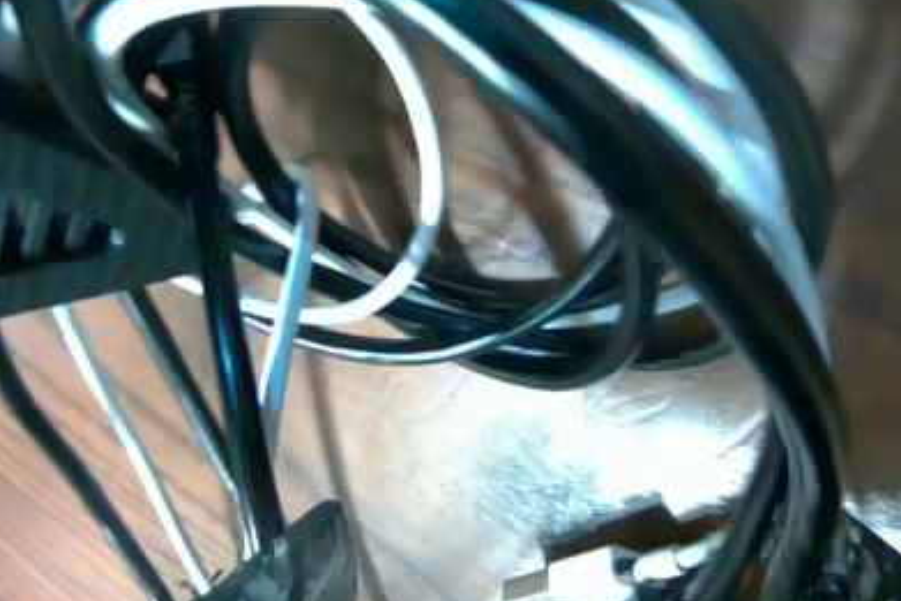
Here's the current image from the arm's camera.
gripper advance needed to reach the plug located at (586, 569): 2.6 cm
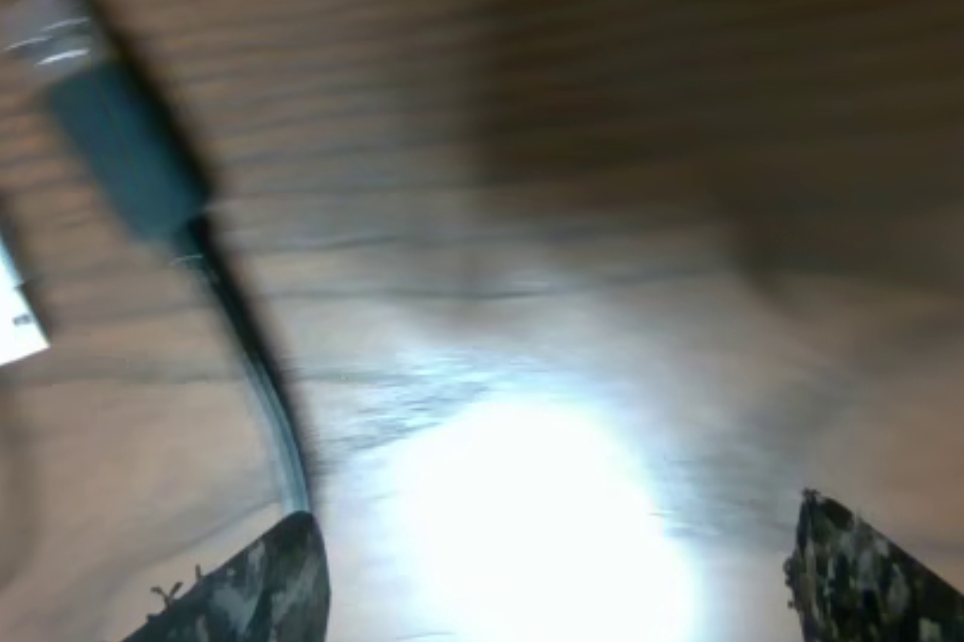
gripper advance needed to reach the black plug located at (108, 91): 5.4 cm
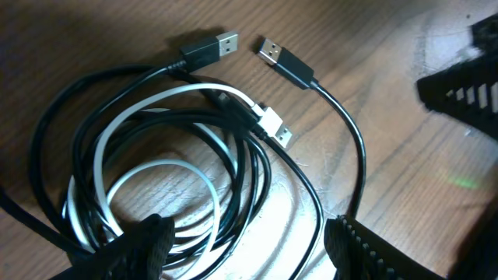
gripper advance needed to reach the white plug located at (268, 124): 7.5 cm
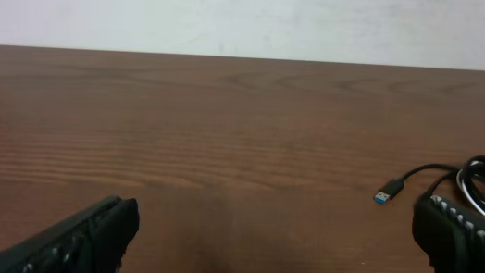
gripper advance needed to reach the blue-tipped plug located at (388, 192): 18.1 cm
